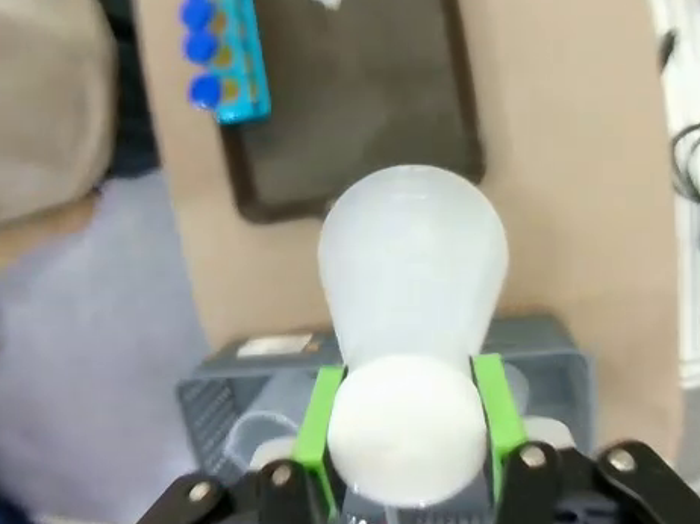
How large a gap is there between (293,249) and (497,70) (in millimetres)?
312

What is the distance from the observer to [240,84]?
0.551 metres

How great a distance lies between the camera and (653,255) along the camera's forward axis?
574 millimetres

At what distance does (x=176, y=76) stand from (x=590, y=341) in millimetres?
595

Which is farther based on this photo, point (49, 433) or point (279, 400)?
point (49, 433)

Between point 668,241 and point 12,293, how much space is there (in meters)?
2.138

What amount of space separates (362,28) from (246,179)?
21.8cm

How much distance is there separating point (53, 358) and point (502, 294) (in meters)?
1.878

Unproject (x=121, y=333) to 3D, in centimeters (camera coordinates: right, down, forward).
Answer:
(-79.7, 25.5, 180.6)

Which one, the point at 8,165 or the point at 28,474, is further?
the point at 28,474

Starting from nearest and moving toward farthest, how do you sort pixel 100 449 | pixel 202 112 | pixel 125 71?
pixel 202 112 → pixel 125 71 → pixel 100 449

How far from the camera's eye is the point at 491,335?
57.7cm

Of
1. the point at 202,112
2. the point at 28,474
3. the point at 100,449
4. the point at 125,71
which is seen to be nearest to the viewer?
the point at 202,112

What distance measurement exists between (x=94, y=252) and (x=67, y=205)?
1.168 metres

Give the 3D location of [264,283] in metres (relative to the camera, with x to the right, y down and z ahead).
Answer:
(-0.105, 0.027, 0.671)

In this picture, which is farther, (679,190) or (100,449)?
(100,449)

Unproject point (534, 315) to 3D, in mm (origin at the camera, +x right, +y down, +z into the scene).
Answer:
(214, 64, 616)

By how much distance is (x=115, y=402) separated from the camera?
1.899 meters

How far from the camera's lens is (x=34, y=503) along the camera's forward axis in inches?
87.58

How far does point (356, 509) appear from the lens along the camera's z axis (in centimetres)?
72.1

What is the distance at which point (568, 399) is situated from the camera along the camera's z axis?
24.51 inches

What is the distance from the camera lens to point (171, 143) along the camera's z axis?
645mm

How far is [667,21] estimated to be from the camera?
613 mm
